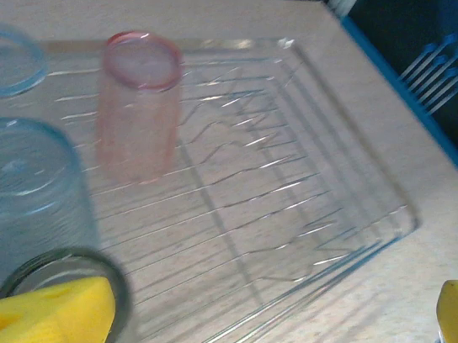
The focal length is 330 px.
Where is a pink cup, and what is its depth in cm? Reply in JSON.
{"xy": [139, 102], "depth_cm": 26.0}
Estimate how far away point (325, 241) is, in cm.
44.0
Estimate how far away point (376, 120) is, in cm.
64.1
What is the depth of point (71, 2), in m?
0.483
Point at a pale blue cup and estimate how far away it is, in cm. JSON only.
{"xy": [34, 186], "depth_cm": 18.0}
